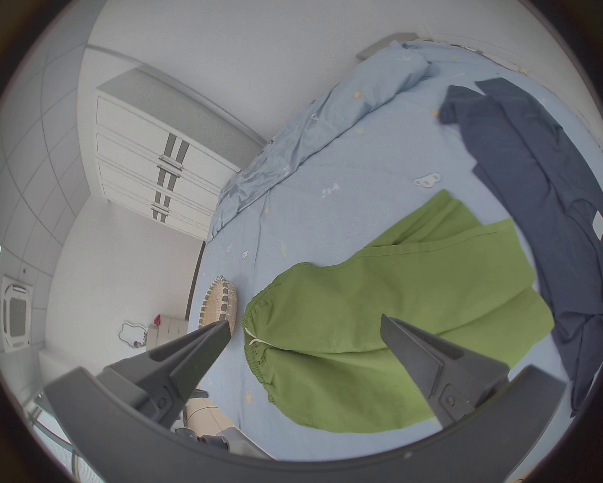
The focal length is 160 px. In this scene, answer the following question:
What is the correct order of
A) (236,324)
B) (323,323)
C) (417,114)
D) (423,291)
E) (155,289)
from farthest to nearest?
(155,289) → (236,324) → (417,114) → (323,323) → (423,291)

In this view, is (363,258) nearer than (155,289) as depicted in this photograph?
Yes

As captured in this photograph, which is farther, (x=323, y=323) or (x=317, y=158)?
(x=317, y=158)

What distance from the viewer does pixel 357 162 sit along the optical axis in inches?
14.68

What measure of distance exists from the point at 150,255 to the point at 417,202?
11.268 feet

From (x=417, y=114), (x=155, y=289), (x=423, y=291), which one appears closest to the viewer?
(x=423, y=291)

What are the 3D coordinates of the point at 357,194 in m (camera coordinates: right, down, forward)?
(0.124, -0.102, 0.336)

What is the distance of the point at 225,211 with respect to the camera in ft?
3.074

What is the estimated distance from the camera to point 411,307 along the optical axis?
17.4 centimetres

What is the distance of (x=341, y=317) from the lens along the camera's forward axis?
214 millimetres

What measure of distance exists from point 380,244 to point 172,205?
2.121 m

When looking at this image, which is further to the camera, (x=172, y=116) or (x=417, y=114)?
(x=172, y=116)

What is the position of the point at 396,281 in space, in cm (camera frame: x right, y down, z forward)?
(13.3, 5.5, 20.2)

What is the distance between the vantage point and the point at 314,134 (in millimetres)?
509

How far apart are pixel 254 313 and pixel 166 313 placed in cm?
331.4

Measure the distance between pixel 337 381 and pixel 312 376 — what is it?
40mm

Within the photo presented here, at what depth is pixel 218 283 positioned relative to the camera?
0.595 metres

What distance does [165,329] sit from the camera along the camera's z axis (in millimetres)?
2102

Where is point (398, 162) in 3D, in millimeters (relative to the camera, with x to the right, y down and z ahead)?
(203, -165, 287)

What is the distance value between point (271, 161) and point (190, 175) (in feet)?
3.521

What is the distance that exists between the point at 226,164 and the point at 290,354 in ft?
4.508

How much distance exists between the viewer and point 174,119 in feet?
2.780

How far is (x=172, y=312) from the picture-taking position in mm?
2417
